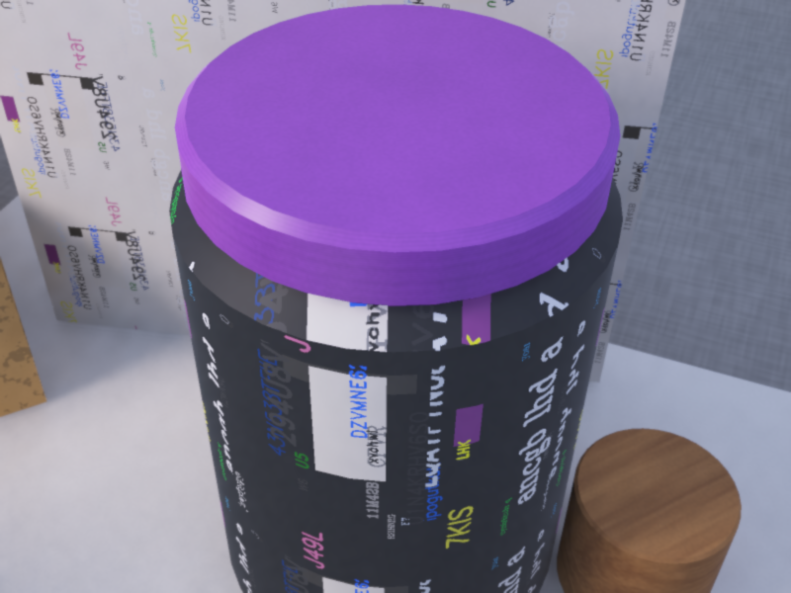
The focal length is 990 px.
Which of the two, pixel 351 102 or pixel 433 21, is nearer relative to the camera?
pixel 351 102

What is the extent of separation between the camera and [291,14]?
0.238 metres

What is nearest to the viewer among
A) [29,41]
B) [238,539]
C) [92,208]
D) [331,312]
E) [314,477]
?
[331,312]

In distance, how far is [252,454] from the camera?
19.2cm

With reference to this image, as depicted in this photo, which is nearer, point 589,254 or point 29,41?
point 589,254

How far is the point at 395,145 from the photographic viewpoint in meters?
0.167

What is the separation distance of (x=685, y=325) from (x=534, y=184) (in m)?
0.187

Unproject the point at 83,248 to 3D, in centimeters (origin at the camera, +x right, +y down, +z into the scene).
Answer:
(-9.5, -1.5, 30.1)

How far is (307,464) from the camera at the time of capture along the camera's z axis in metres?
0.183

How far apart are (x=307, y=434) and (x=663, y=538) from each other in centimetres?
9.5

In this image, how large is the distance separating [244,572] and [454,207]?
12.2 cm

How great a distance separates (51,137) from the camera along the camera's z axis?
10.79 inches

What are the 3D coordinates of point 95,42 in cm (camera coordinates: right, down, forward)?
(-7.6, -6.4, 25.2)

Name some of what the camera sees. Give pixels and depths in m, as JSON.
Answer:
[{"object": "cylinder", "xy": [647, 516], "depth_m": 0.229}]

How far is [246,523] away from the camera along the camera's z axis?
0.705ft

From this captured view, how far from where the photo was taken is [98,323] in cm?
32.3

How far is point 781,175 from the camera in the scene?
39.2 centimetres

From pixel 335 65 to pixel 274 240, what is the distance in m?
0.047
